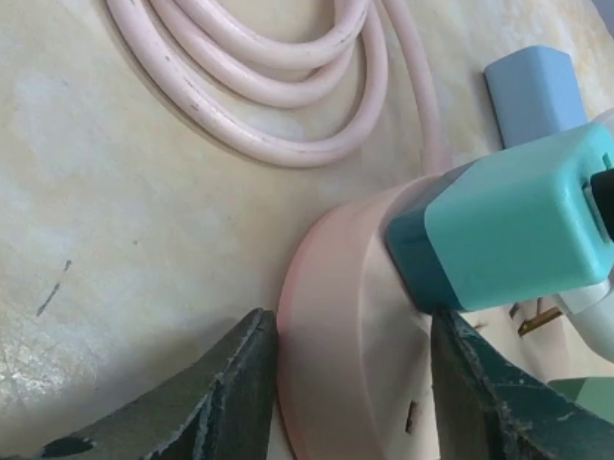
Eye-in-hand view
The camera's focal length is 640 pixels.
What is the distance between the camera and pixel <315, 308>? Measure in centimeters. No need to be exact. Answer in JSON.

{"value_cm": 15}

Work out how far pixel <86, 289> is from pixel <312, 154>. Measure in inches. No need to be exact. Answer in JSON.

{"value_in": 3}

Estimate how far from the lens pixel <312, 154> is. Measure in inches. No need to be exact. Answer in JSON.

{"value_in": 7}

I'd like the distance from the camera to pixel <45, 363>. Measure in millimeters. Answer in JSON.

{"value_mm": 121}

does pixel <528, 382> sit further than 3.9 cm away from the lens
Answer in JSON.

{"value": true}

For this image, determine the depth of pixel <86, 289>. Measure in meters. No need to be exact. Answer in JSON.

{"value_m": 0.13}

